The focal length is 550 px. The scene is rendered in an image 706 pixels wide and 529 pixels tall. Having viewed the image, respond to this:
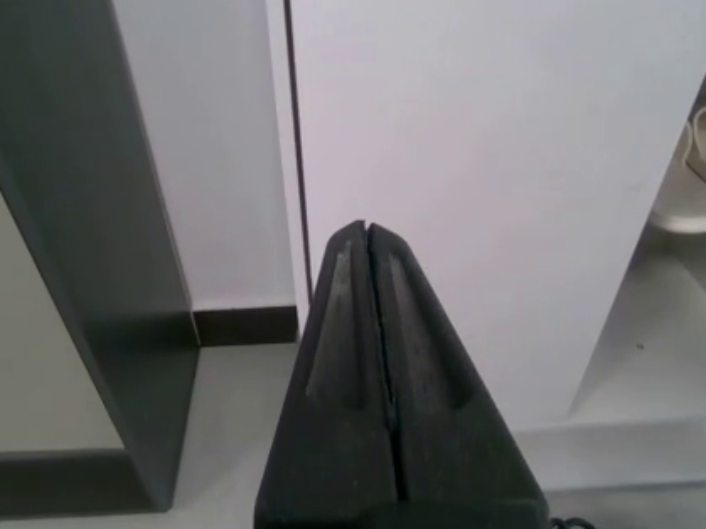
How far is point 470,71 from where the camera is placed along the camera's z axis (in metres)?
0.373

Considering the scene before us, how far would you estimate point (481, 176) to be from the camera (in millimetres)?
426

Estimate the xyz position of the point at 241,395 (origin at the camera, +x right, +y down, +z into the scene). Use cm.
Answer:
(-17.7, 20.7, 87.9)

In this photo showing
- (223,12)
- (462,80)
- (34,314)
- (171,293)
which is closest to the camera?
(462,80)

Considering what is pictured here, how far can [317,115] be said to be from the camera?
0.383 metres

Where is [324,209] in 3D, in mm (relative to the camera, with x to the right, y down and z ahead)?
(-23, -42, 433)

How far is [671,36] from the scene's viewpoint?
1.212 feet

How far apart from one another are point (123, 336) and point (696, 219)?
1.894 feet

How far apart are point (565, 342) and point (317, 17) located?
386 millimetres

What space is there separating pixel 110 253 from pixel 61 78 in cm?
18.0

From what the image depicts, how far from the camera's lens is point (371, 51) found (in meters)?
0.359

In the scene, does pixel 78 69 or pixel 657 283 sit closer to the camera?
pixel 78 69

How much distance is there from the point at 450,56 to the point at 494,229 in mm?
151

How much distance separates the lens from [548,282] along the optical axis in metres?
0.501

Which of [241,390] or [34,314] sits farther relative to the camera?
[241,390]

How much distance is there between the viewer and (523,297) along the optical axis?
0.512m

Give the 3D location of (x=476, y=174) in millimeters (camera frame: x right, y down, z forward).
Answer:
(91, -67, 424)

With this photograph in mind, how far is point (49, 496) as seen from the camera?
0.705 metres

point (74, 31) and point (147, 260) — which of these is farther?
point (147, 260)

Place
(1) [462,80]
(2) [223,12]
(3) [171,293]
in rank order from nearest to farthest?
(1) [462,80] → (2) [223,12] → (3) [171,293]

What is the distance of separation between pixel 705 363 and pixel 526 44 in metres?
0.534

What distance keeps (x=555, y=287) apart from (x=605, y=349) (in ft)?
0.877

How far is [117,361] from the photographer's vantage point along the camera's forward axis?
1.889 ft
